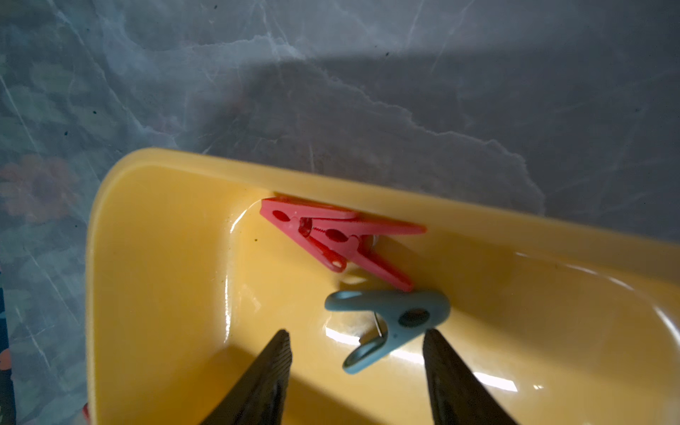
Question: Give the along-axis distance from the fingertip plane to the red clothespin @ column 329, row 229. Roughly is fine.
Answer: around 0.04 metres

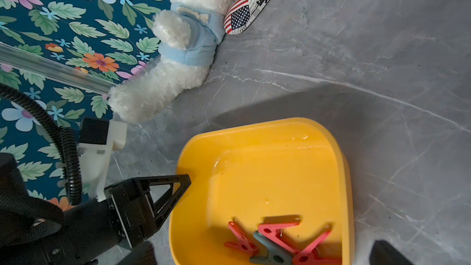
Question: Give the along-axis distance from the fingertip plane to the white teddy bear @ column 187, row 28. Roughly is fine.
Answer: around 0.29 metres

